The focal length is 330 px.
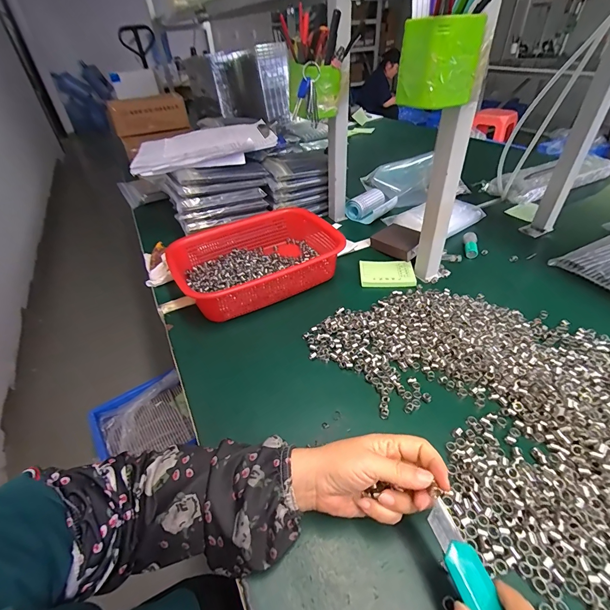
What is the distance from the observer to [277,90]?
175.3 centimetres

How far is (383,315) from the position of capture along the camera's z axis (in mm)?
518

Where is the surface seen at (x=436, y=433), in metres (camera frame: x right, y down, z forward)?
(0.149, 0.144, 0.376)

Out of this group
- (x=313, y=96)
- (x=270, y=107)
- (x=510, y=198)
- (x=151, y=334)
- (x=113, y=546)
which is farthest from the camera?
(x=151, y=334)

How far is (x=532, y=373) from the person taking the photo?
16.03 inches

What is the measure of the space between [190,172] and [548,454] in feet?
2.370

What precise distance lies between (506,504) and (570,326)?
31.0 centimetres

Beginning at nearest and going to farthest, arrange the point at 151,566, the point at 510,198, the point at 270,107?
the point at 151,566 < the point at 510,198 < the point at 270,107

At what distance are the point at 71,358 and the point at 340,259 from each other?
1837 mm

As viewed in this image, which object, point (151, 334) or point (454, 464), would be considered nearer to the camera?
point (454, 464)

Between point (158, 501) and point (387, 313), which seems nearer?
point (158, 501)

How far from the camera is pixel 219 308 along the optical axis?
517 mm

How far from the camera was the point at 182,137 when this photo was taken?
865mm

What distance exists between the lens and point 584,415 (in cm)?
36.0

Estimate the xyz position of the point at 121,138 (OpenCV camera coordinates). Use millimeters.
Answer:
(-748, -680, 1358)

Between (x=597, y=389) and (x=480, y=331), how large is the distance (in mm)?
143

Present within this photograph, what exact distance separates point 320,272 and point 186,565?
1.590 ft

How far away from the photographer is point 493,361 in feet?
1.386

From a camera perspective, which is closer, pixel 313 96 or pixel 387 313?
pixel 387 313

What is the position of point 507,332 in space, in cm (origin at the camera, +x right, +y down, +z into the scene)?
(29.0, 3.9, 47.6)

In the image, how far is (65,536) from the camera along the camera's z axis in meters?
0.242

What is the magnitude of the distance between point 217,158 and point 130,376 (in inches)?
65.70

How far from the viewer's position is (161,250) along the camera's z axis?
2.244 feet
